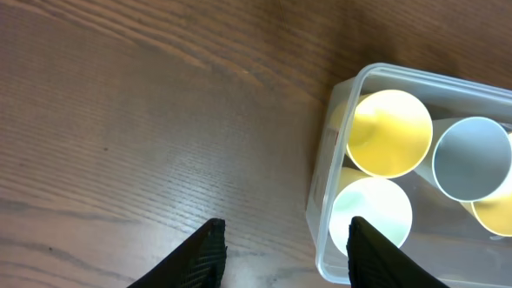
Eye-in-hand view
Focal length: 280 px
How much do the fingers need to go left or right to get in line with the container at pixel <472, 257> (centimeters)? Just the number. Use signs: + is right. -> +25.2
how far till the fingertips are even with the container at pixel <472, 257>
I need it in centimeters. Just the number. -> 18.7
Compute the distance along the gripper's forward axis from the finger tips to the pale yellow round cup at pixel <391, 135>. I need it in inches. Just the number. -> 7.3
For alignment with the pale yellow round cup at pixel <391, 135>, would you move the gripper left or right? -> right
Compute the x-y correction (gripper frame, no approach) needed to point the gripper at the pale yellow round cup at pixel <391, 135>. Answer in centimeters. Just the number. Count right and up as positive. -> +11.3, -5.7
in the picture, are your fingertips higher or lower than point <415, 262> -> higher
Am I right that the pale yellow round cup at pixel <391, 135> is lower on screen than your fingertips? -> no
